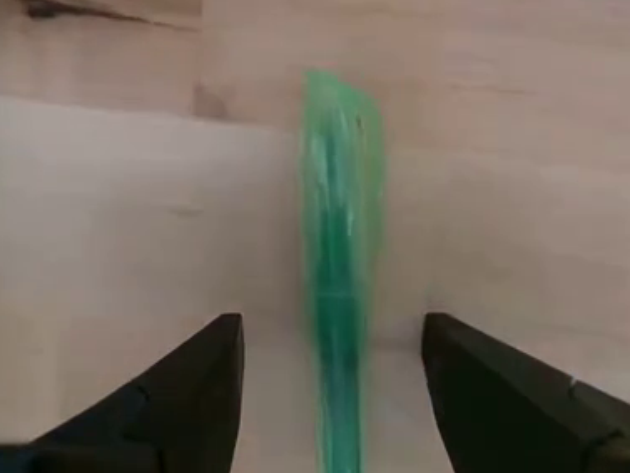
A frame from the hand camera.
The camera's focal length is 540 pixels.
<question>Please tell me the depth of the green marker at [333, 276] as seen from the camera.</question>
<answer>Approximately 11.1 cm.</answer>
<question>Distance of the spot at [495, 321] from the lens?</question>
<answer>Approximately 11.6 cm.</answer>
<question>Could you estimate how far the spot at [452, 271] is from the camera?</question>
<answer>Approximately 11.4 cm.</answer>
<question>Next, the distance between the spot at [585, 5] and the green marker at [333, 276].</question>
<answer>Approximately 6.8 cm.</answer>
<question>Please tell me the depth of the spot at [132, 186] as seen from the camera.</question>
<answer>Approximately 10.9 cm.</answer>
<question>From the camera, how far is the spot at [543, 283]?</question>
<answer>Approximately 11.4 cm.</answer>
